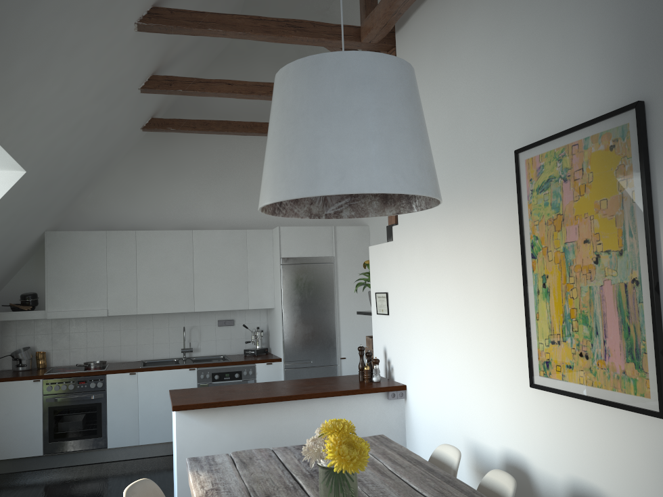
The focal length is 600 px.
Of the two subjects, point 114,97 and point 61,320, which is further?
point 61,320

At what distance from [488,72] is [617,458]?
2.04 metres

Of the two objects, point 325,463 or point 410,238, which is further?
point 410,238

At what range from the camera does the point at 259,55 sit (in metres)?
7.51

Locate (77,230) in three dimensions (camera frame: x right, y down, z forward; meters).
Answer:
(-2.86, -0.20, 6.73)

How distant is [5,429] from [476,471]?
4.56 metres

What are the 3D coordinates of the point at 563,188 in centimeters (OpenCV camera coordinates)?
(103, -27, 269)

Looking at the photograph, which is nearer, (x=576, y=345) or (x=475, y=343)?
(x=576, y=345)

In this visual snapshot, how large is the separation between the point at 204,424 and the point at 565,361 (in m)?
2.44

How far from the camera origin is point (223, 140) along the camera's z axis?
7.29 m

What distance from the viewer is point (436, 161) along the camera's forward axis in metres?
3.93

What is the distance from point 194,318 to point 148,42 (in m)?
3.41

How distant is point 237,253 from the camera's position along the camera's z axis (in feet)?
22.2

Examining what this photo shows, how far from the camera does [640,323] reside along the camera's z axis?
2.28 meters

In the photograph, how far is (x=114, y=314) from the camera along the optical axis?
6345 millimetres

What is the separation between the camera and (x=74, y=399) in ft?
19.3

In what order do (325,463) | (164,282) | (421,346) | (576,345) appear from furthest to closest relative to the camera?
(164,282) > (421,346) > (576,345) > (325,463)

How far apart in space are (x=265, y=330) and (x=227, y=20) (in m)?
3.99

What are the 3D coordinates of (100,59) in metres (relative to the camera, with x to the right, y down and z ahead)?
(-1.54, -1.26, 4.00)

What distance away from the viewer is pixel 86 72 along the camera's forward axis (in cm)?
395

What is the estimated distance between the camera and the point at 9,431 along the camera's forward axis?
5724 mm

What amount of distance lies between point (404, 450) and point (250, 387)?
179cm

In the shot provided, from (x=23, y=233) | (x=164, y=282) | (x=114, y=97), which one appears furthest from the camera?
(x=164, y=282)
